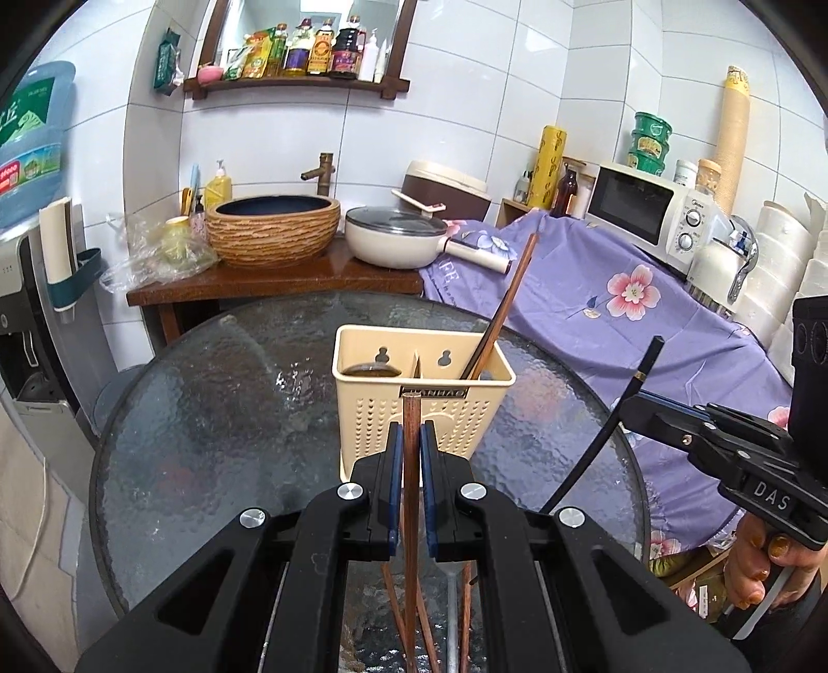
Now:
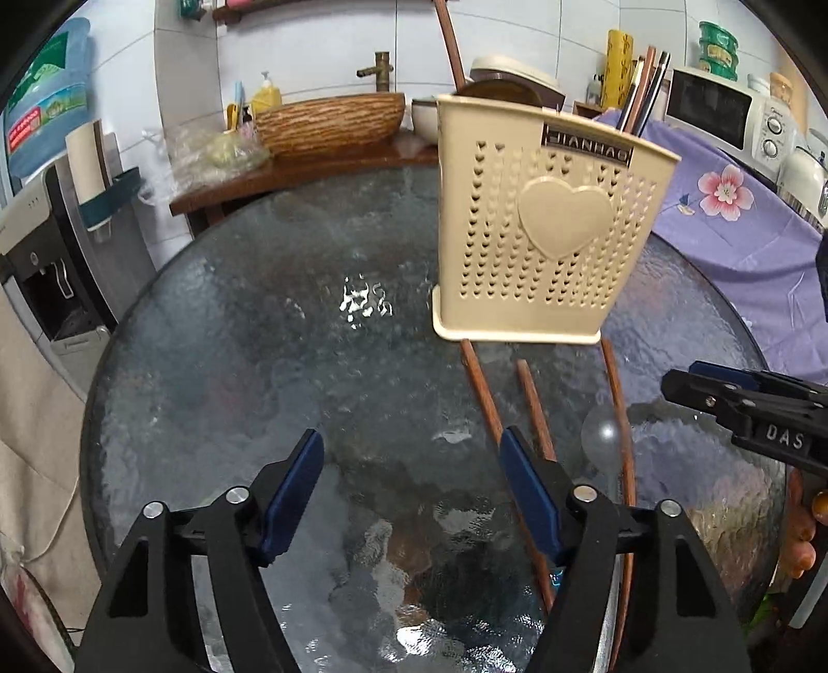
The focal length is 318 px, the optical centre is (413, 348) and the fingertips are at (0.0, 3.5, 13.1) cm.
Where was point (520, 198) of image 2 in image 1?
[387, 422]
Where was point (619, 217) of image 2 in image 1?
[461, 422]
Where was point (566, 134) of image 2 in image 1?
[416, 390]
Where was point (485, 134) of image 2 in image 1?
[362, 394]
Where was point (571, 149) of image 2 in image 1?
[420, 396]
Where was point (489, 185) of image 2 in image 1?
[366, 417]
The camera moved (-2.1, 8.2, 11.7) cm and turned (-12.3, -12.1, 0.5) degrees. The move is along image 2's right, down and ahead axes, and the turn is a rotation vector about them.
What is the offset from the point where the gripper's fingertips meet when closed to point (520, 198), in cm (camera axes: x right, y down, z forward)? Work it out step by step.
Match in image 1: (387, 422)
Lens distortion: too large to triangulate
Estimated depth ≈ 14.3 cm
Right of the camera ≈ 5.5 cm
Down from the camera ≈ -7.7 cm
Offset = (right, down, depth) - fingertips = (5.5, -7.7, 14.3) - (0.0, 3.5, 13.1) = (5.5, -11.2, 1.2) cm
Would the fingertips close on that exact spot? no
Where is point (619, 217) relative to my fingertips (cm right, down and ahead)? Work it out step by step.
Match in image 1: (461, 422)
Lens distortion: too large to triangulate
Estimated depth ≈ 14.3 cm
Right of the camera ≈ 11.8 cm
Down from the camera ≈ -7.5 cm
Offset = (right, down, depth) - fingertips = (11.8, -7.5, 14.3) - (0.0, 3.5, 13.1) = (11.8, -11.0, 1.2) cm
Would the fingertips close on that exact spot? no
